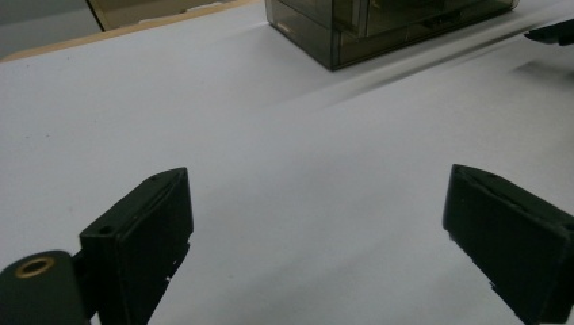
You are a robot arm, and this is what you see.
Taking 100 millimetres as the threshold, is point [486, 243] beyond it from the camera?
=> no
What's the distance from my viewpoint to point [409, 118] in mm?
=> 201 millimetres
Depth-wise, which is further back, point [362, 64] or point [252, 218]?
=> point [362, 64]
